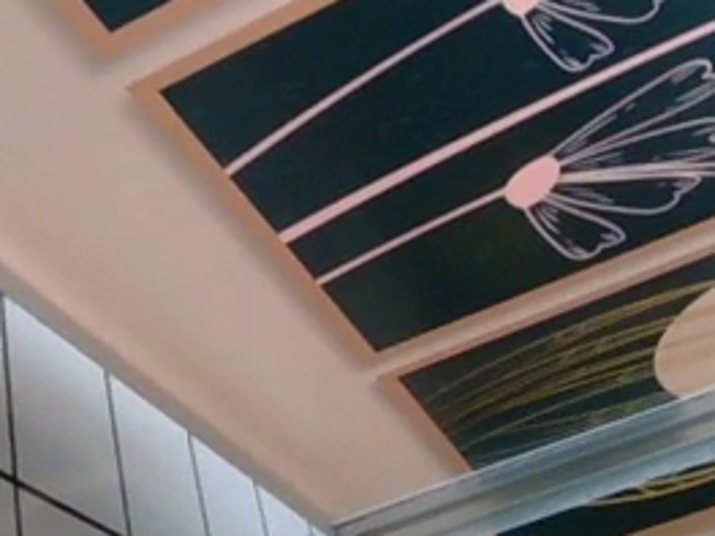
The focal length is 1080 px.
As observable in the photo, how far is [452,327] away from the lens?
73.1cm

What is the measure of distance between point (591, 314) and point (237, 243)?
0.935ft

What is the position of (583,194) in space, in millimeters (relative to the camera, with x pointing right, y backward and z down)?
(126, -644, -43)

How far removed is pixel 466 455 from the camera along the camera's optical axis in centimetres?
91.5

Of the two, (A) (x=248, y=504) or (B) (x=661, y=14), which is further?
(A) (x=248, y=504)

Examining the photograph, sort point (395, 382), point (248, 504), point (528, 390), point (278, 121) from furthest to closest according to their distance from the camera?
point (528, 390), point (395, 382), point (248, 504), point (278, 121)

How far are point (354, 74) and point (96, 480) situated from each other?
231 mm

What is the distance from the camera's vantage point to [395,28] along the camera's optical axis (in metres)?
0.492

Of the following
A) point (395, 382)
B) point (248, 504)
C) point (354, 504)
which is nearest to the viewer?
point (248, 504)

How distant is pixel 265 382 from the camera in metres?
0.722

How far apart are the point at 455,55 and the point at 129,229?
18.5 cm

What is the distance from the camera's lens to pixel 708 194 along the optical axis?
2.231 ft

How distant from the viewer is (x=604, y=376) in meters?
0.856

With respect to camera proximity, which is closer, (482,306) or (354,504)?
(482,306)

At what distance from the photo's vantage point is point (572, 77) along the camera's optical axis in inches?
21.86

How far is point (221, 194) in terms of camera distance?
551 mm

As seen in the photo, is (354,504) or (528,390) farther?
(354,504)

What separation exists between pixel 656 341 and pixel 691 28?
0.329 meters

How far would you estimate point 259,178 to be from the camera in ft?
1.803

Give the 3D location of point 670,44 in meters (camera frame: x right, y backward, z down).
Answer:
(0.151, -0.555, -0.110)

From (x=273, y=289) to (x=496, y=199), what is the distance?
136mm

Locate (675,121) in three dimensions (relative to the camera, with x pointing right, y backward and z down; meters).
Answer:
(0.167, -0.611, -0.080)

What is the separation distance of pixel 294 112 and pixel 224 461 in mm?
280
